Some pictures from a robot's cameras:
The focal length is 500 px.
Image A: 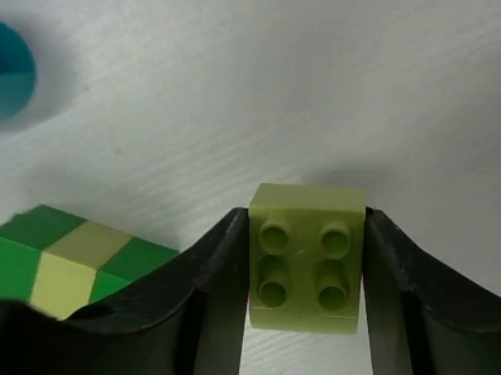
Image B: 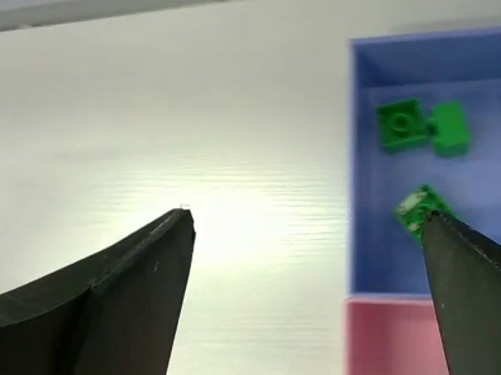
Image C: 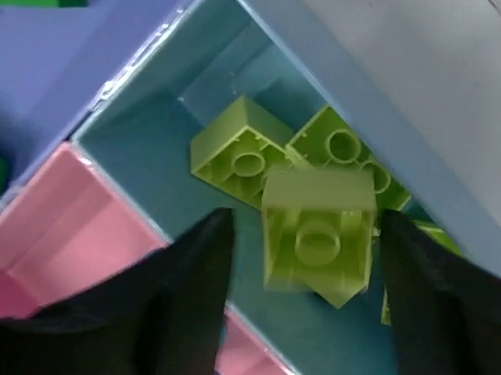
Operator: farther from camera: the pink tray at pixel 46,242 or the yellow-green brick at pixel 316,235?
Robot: The pink tray.
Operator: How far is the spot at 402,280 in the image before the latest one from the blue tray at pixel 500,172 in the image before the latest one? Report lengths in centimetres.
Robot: 10.2 centimetres.
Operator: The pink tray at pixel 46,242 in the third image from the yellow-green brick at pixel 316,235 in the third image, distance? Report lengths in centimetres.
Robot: 16.6 centimetres.
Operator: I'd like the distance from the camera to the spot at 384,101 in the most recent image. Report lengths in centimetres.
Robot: 18.8 centimetres.
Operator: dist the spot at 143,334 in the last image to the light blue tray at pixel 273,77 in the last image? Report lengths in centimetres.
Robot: 15.0 centimetres.
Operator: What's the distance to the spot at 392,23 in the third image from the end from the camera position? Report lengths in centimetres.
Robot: 16.2 centimetres.
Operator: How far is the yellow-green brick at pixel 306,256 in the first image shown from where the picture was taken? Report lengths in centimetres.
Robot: 13.7 centimetres.
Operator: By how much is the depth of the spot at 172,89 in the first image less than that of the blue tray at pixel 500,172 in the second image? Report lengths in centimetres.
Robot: 15.3 centimetres.
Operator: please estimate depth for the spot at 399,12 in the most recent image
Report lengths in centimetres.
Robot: 18.4 centimetres.
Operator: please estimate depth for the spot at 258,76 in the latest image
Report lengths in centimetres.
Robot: 20.7 centimetres.
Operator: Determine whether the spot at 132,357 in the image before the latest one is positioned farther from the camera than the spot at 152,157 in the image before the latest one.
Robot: No.
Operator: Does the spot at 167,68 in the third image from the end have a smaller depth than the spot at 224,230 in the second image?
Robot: Yes.
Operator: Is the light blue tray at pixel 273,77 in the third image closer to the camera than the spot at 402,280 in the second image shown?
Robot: Yes.
